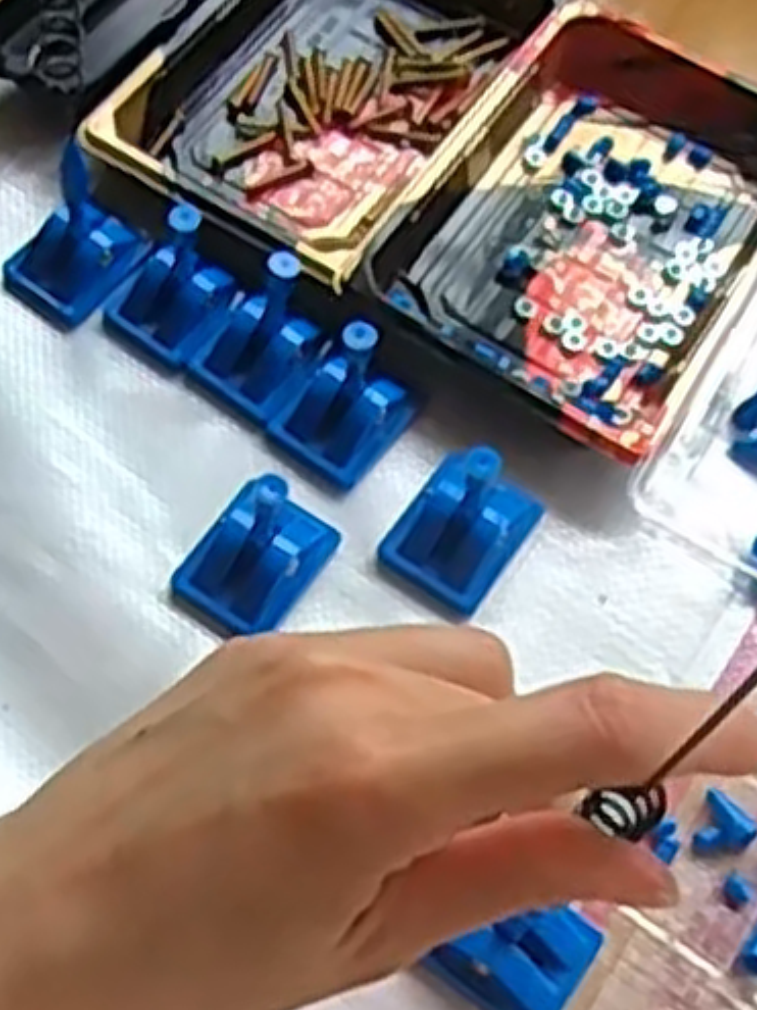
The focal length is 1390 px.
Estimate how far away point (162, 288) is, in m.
0.42
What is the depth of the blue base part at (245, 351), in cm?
43.1
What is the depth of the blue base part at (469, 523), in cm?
40.2
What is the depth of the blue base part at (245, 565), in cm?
39.8
